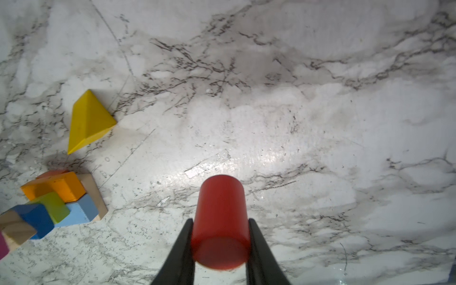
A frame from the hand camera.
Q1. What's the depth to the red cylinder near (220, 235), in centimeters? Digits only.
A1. 7.0

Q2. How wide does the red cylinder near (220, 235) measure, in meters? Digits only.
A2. 0.027

